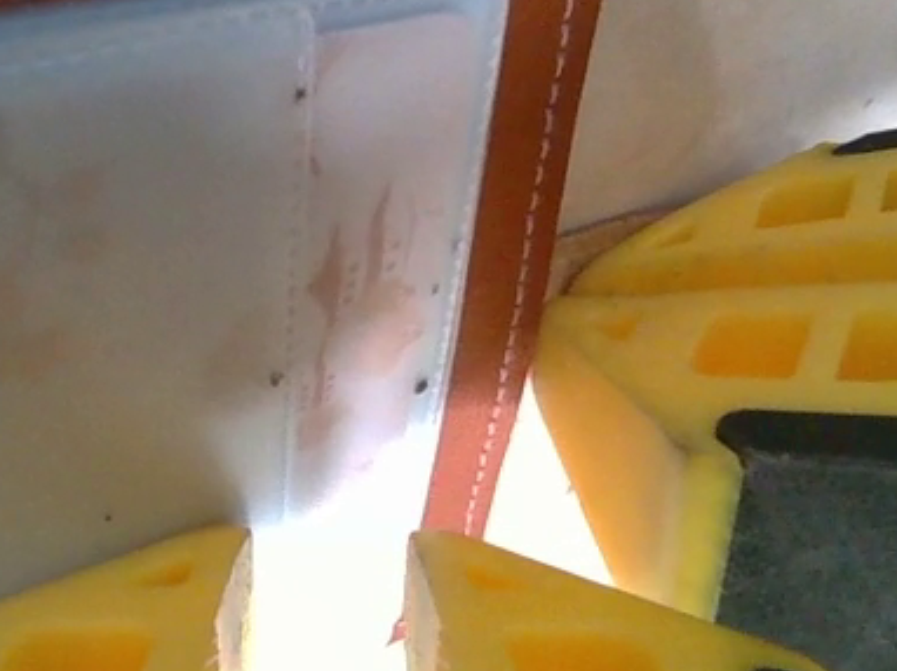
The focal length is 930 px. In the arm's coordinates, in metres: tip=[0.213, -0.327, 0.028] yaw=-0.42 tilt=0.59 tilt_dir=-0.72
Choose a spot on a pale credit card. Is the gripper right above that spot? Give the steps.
Pale credit card: pixel (372, 280)
Where the gripper would land: (295, 528)
Offset right in the image ≈ 0.008 m
Offset up in the image ≈ 0.031 m
Image right, in the arm's axes = (cos(yaw), sin(yaw)) = (cos(-0.42), sin(-0.42)) = (0.913, -0.408)
Image up, in the arm's axes = (-sin(yaw), cos(yaw)) = (0.408, 0.913)
Move = offset right × image right + offset up × image up = 0.008 × (0.913, -0.408) + 0.031 × (0.408, 0.913) = (0.020, 0.025) m
Goal = tip + move = (0.213, -0.327) + (0.020, 0.025) = (0.233, -0.302) m
Length of the move = √(0.020² + 0.025²) = 0.032 m
Lined up (within 0.02 m)? 0.032 ≥ 0.02, so no
